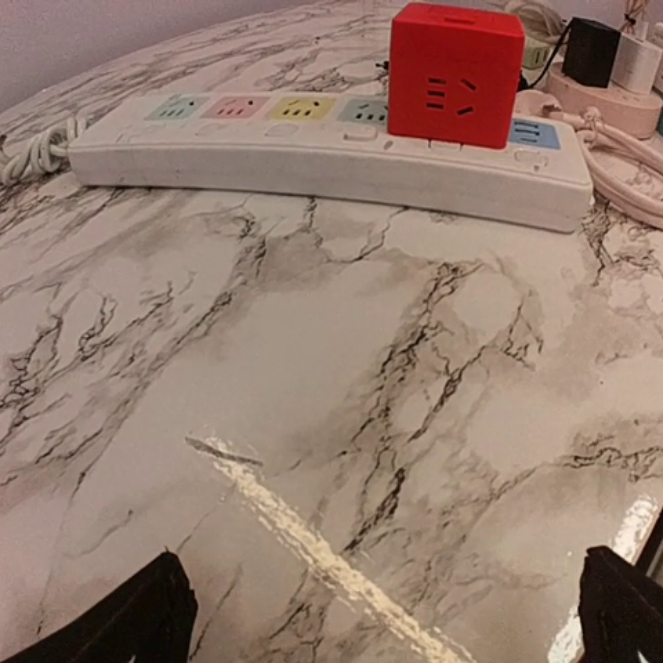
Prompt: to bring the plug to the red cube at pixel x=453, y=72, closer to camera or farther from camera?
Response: Closer

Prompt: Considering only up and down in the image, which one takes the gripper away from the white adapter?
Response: Down

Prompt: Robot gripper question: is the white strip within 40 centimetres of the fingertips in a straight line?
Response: Yes

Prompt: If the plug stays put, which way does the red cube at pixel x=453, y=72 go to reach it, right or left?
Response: Right

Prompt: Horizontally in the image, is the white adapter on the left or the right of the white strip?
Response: Right

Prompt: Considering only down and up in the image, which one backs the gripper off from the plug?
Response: Down

